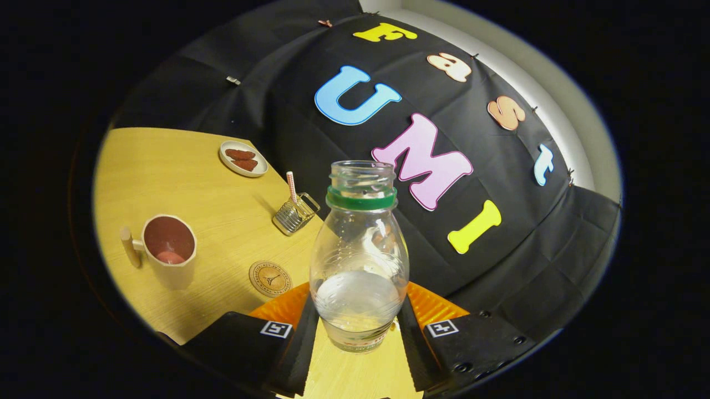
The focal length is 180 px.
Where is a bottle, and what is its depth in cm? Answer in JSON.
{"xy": [359, 260], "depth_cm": 8.9}
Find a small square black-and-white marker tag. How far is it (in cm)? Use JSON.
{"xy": [276, 328], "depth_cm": 6.4}
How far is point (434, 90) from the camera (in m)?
0.574
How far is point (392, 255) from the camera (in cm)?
9.2
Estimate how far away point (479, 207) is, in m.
0.657
